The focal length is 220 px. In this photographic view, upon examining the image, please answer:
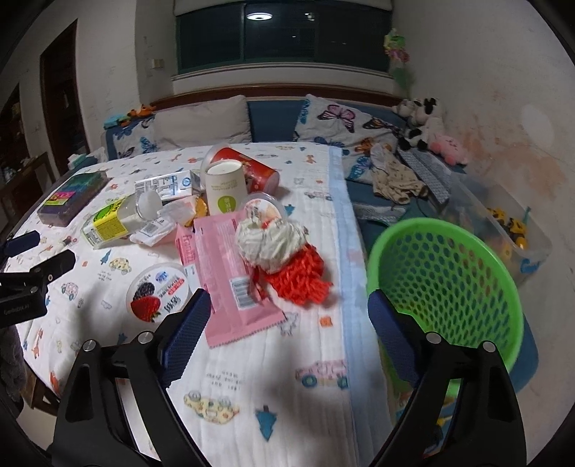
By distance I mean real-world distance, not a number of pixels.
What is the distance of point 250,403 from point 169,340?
0.406 ft

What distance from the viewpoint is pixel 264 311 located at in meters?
0.199

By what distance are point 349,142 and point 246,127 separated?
1.918ft

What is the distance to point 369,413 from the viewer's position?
0.127 m

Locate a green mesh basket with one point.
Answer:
(446, 284)

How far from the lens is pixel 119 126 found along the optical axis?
1.154 metres

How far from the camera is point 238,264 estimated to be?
0.201m

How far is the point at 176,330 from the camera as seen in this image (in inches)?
2.87

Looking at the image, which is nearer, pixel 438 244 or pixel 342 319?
pixel 342 319

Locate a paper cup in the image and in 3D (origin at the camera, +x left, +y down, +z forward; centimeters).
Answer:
[225, 192], at (8.2, -5.0, 27.2)

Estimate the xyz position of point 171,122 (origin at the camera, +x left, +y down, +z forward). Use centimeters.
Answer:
(69.2, -64.0, 105.7)

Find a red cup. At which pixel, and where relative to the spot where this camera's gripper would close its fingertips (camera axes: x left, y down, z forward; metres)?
[252, 169], offset (0.058, -0.131, 0.197)

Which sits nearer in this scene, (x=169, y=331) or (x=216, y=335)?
(x=169, y=331)

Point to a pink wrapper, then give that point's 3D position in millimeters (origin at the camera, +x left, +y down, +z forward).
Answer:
(230, 273), at (55, 39, 200)

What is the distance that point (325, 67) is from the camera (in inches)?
59.88

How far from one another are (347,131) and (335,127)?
0.229 feet

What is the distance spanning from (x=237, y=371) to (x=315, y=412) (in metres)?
0.076

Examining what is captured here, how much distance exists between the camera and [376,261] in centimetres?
24.4

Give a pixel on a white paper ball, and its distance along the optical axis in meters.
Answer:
(268,241), 0.181 meters

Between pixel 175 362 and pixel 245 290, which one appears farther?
pixel 245 290

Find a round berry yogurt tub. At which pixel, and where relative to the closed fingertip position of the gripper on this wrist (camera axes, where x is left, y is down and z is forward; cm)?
(158,293), offset (13.9, 2.9, 6.9)

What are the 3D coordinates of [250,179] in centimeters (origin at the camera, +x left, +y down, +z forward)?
(5.8, -7.9, 32.3)

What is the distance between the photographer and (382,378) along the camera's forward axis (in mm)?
149
